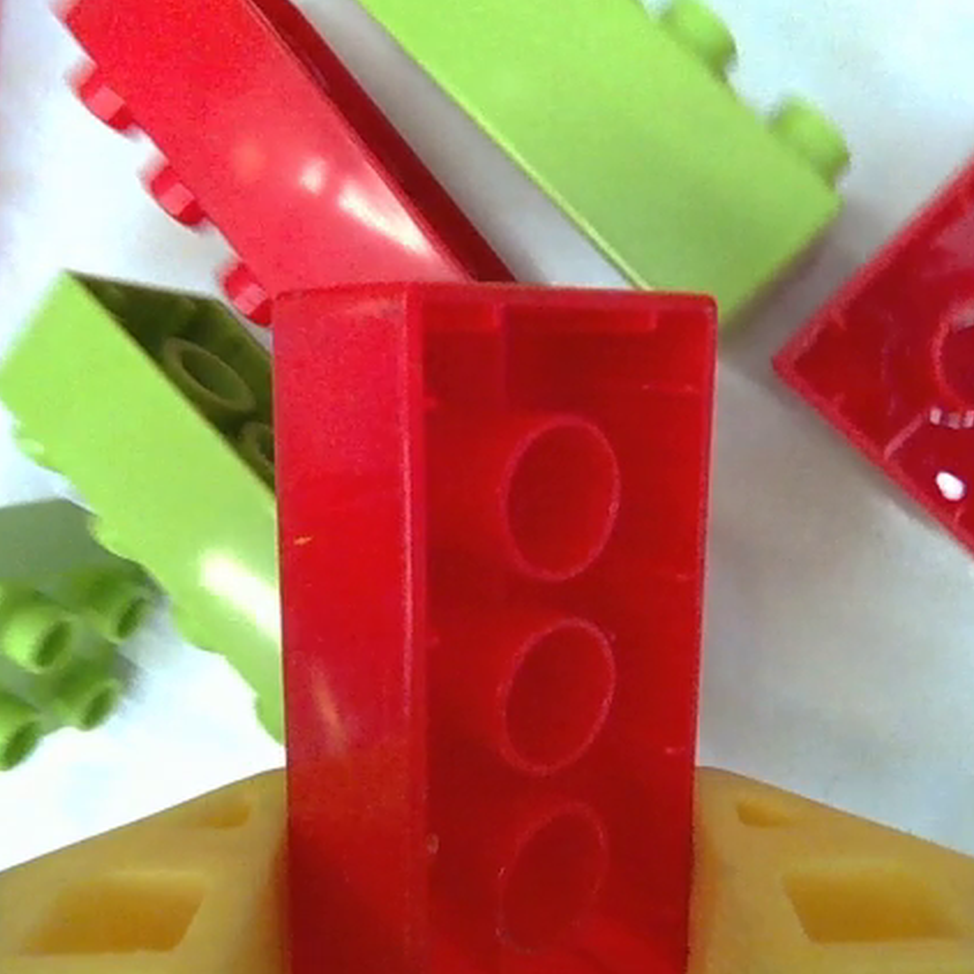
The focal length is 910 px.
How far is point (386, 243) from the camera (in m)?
0.096
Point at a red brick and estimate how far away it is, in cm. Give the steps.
Location: (490, 677)
Endpoints: (285, 652), (698, 652)
Apparent size = 698 - 285 = 413 px
Physical size ≈ 3.4 cm
Depth = focal length * physical size / apparent size = 910 * 3.4 / 413 = 7.5 cm
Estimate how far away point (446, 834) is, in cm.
7.1
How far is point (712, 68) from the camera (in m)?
0.089
